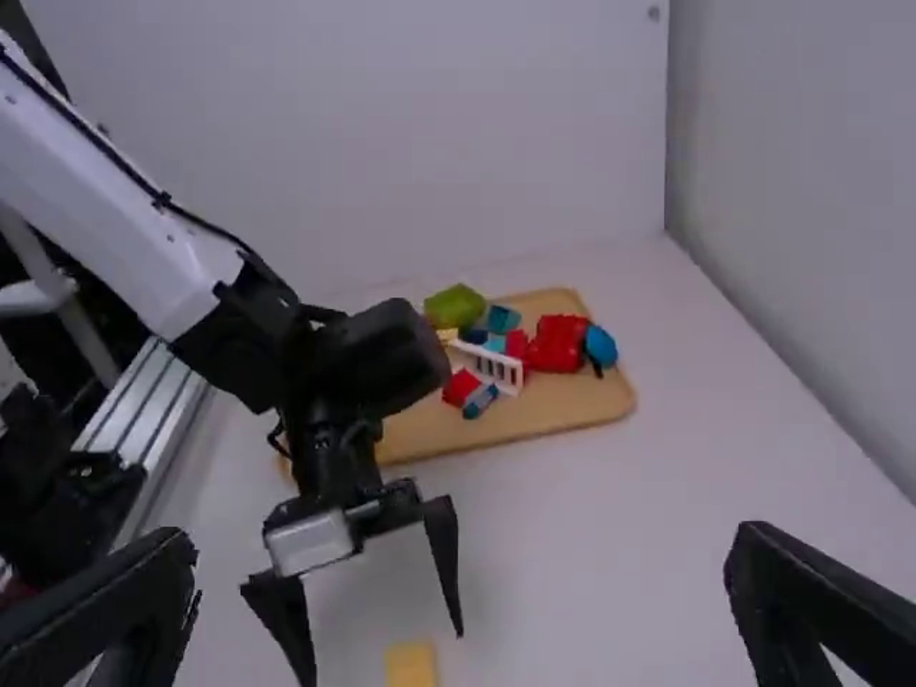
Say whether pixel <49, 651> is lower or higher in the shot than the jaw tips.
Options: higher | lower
lower
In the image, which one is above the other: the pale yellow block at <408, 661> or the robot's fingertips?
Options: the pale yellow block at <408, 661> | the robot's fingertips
the robot's fingertips
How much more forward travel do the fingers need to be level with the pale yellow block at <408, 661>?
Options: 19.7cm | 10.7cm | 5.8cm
19.7cm
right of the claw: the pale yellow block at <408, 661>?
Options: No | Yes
No
